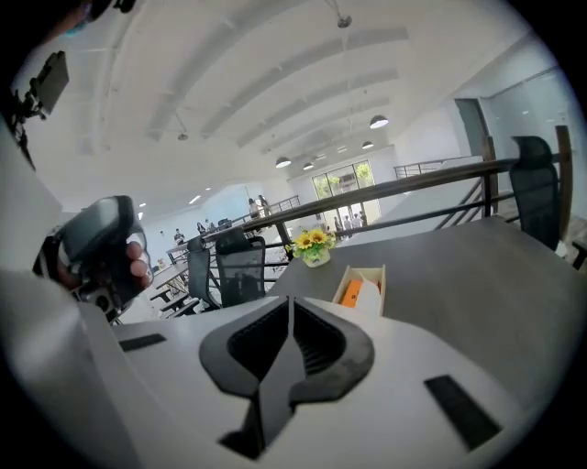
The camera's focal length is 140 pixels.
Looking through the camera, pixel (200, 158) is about 3600 mm away.
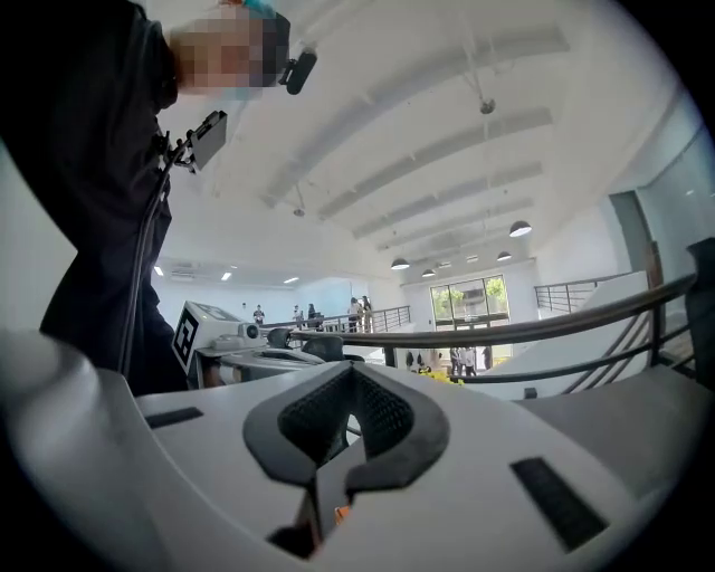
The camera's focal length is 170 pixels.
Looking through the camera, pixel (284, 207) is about 3607 mm away.
